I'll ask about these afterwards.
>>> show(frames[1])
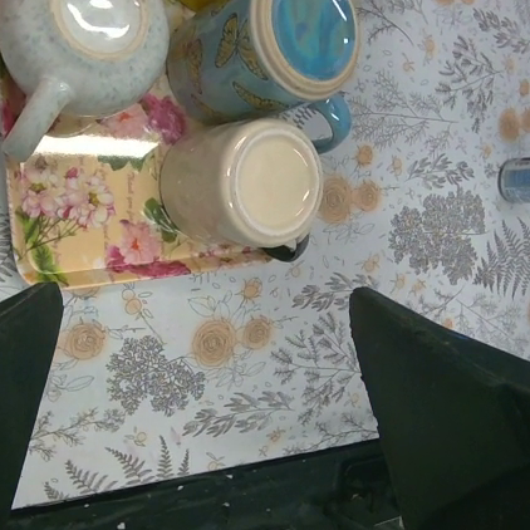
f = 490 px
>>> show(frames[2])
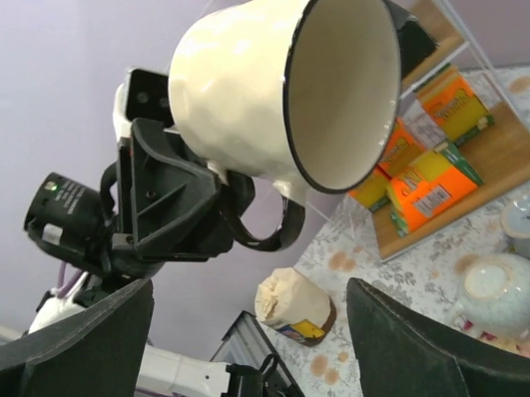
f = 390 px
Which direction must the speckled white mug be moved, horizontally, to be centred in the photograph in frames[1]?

right

